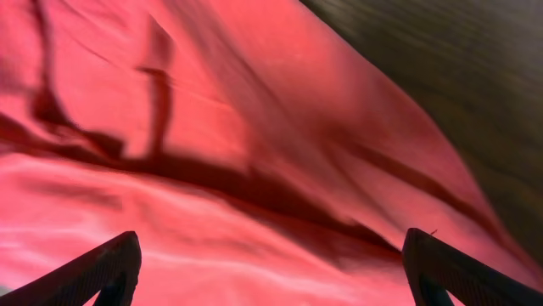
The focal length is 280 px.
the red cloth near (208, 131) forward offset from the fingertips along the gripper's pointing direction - 103 millimetres
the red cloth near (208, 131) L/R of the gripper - left
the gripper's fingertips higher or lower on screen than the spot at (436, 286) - higher
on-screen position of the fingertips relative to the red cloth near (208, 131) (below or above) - below
